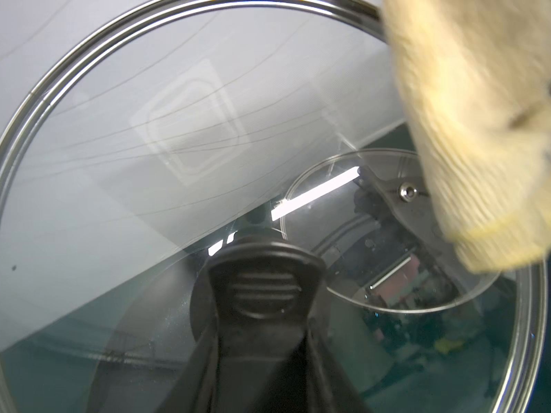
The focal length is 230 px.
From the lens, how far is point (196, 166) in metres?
0.454

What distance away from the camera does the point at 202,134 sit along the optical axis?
0.431 meters

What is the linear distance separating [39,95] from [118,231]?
368mm

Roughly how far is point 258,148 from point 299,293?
0.450 metres

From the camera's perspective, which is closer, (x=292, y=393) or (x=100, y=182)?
(x=292, y=393)

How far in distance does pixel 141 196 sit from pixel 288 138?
330 mm

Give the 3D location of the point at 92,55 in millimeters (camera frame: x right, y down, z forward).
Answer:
(-103, -80, 121)

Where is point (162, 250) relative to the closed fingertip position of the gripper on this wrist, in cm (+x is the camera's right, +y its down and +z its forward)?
(-24.8, 4.3, 40.5)

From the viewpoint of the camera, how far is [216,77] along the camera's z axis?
39.9 centimetres

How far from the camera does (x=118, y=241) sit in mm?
440

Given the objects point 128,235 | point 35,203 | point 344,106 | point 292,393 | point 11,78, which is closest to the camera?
point 292,393

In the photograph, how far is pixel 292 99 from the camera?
491 mm

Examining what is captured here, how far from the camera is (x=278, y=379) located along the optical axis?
7.9 centimetres

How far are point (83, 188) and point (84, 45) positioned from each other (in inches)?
12.81

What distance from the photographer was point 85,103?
317 mm

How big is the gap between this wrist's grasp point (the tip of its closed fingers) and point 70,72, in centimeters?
16.4

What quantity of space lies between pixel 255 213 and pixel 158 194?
22.6 cm

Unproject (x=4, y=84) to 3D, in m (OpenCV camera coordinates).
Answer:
(-0.331, -0.139, 0.258)

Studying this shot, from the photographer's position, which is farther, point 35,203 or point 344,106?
point 344,106

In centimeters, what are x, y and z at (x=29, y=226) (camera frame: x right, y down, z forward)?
(-39.2, 3.0, 34.3)

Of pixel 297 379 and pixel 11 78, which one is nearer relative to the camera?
pixel 297 379

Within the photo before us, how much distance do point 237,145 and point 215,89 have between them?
10.9cm

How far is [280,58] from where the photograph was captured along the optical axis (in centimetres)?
43.8

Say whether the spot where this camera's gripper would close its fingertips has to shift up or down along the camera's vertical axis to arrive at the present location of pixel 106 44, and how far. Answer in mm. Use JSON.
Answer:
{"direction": "up", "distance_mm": 134}

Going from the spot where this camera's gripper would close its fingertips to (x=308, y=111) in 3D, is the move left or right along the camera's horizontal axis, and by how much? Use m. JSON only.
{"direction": "right", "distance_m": 0.077}

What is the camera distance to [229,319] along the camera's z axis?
0.273 feet

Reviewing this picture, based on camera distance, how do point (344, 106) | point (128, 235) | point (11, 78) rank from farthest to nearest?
1. point (344, 106)
2. point (128, 235)
3. point (11, 78)
